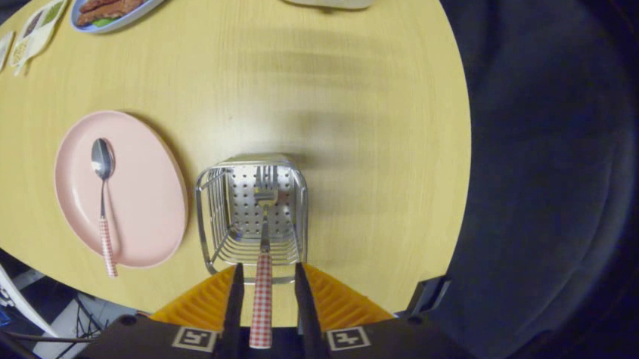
The spoon near column 103, row 192 is how far from the pink plate near column 149, row 187? Use a full sentence.

The real-world distance between the pink plate near column 149, row 187 and the spoon near column 103, row 192 is approximately 0.071m.

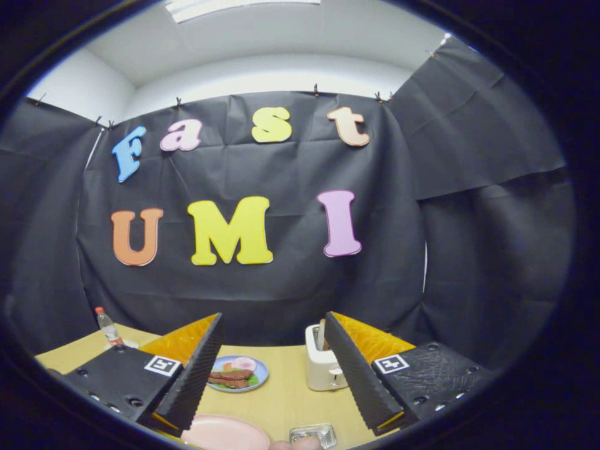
The spot at column 305, row 258 is how far from the spot at column 252, row 259? Use a full sentence.

The real-world distance between the spot at column 252, row 259 and the spot at column 305, row 258 is approximately 0.212m.

